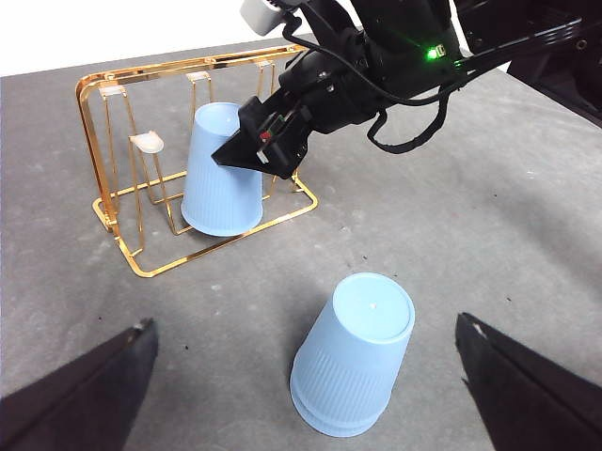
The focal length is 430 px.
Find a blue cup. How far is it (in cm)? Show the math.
Location: (348, 361)
Edge pixels: (306, 338), (398, 369)
Size in pixels = √((398 − 306)² + (369 − 338)²) = 97 px
True size ≈ 7.1 cm
Distance = focal length × true size / size in pixels = 430 × 7.1 / 97 = 31.5 cm
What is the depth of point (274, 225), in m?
0.499
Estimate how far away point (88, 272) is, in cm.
41.5
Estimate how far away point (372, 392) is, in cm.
30.7
